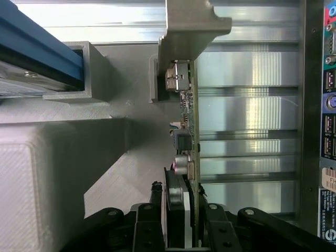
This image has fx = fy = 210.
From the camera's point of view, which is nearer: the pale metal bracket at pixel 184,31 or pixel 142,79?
The pale metal bracket at pixel 184,31
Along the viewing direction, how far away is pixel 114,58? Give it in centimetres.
Around 17.8 cm
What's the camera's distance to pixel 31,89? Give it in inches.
Around 5.1 in
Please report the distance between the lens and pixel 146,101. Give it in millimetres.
Around 180 mm
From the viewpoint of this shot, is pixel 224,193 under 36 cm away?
Yep
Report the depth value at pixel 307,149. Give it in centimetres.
Around 17.5 cm
